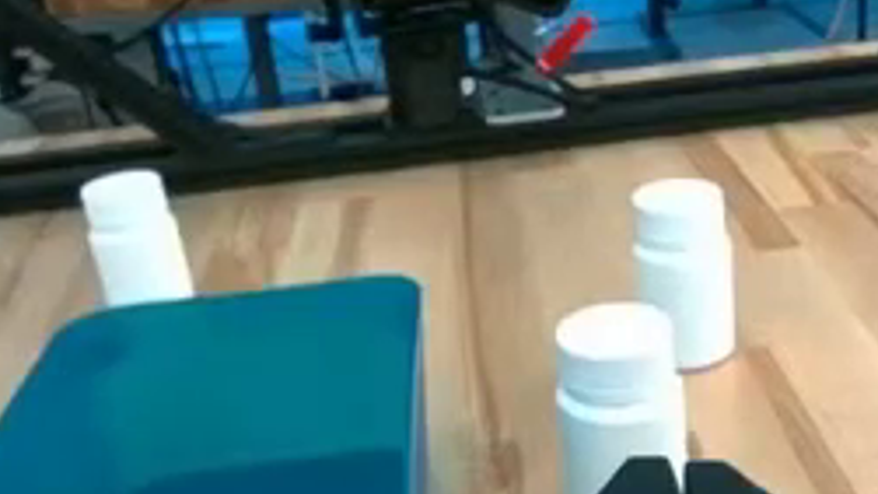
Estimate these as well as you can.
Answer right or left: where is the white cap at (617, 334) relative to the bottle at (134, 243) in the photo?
Right

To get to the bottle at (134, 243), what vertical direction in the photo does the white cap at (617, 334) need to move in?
Up

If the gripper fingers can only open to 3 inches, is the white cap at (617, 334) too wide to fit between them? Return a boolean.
False

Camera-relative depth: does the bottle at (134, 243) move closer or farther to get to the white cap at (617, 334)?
Closer

